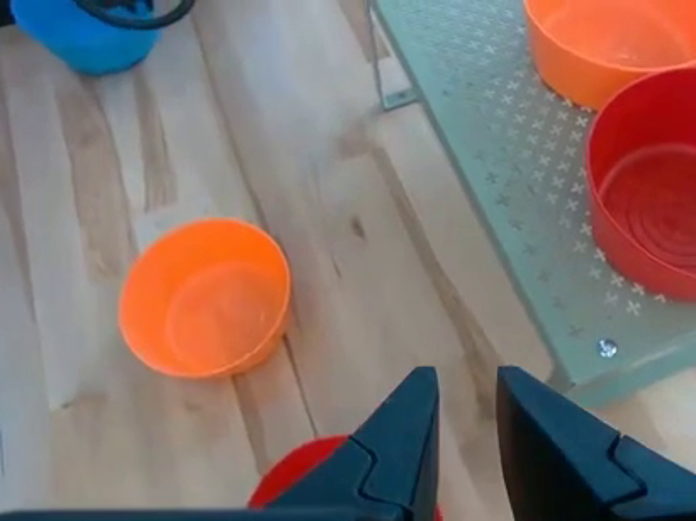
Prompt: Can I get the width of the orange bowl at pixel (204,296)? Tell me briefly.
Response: The width across the orange bowl at pixel (204,296) works out to 11.5 centimeters.

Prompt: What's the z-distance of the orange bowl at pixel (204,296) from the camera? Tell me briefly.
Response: The estimated depth of the orange bowl at pixel (204,296) from the camera is 42.7 centimeters.

